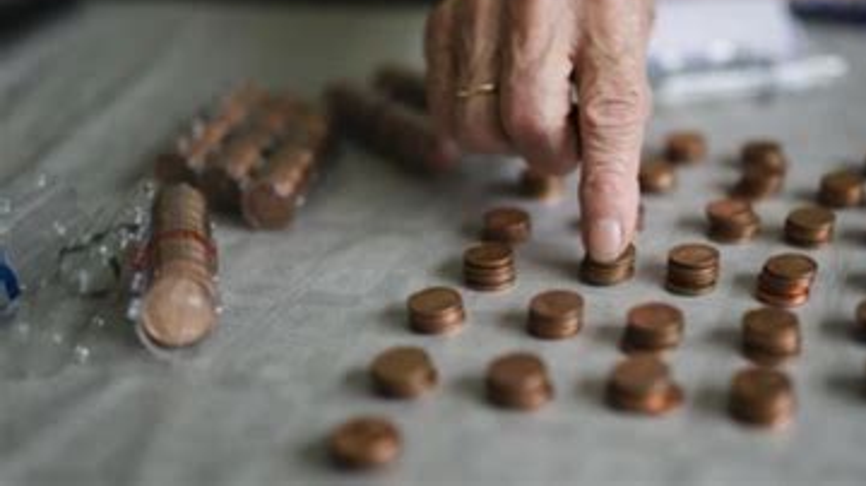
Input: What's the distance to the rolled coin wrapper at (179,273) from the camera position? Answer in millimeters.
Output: Approx. 519 millimeters.
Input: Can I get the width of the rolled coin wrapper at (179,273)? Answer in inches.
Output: Approx. 0.8 inches.
